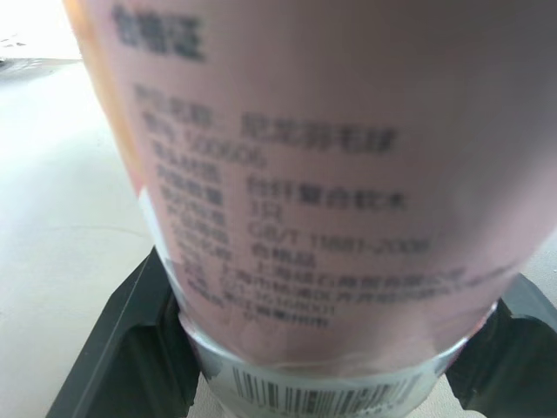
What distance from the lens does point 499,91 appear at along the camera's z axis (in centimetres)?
3.9

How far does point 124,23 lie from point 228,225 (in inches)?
1.13

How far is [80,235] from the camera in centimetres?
13.6

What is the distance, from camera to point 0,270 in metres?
0.123

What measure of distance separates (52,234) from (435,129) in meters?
0.149

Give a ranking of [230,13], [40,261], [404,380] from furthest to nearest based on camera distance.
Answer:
1. [40,261]
2. [404,380]
3. [230,13]

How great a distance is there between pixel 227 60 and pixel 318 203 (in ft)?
0.068

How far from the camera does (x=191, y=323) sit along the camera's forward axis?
6.0 centimetres

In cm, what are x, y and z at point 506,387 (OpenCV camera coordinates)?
(4.1, 3.2, 6.2)

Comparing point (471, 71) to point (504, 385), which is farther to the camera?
point (504, 385)

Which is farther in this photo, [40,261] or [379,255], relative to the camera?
[40,261]

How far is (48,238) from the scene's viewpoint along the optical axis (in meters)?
0.136

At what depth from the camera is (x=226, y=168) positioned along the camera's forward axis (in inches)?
1.78

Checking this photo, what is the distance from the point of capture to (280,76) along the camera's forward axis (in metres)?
0.038

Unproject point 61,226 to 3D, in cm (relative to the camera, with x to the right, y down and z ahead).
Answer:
(-9.1, 0.7, 14.1)

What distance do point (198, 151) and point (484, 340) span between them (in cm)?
6.0

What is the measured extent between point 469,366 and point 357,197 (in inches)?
1.81

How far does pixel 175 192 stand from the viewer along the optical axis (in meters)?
0.052

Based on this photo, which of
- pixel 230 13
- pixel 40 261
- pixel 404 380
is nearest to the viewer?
pixel 230 13

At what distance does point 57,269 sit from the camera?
123 mm

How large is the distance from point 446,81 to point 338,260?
2.7 centimetres

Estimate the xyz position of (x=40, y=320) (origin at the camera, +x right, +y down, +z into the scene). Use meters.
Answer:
(-0.074, 0.035, 0.105)
